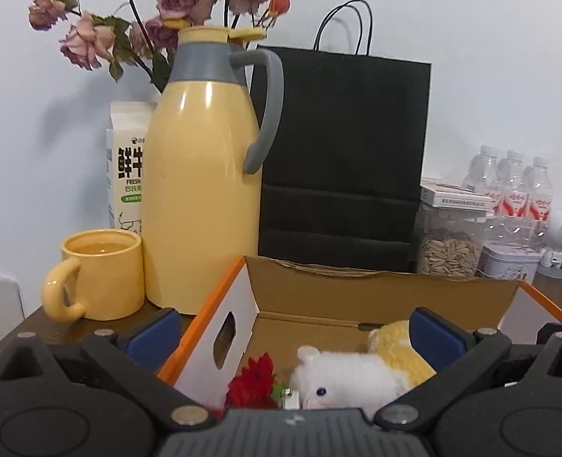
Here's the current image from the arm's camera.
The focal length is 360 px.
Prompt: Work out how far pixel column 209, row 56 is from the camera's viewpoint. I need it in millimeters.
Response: 341

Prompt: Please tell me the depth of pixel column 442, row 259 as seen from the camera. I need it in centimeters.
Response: 49.6

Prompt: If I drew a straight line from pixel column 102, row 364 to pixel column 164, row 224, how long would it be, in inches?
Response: 11.8

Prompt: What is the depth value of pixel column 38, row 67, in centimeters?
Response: 56.4

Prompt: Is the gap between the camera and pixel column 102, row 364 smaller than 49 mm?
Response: no

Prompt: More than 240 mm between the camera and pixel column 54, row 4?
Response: yes

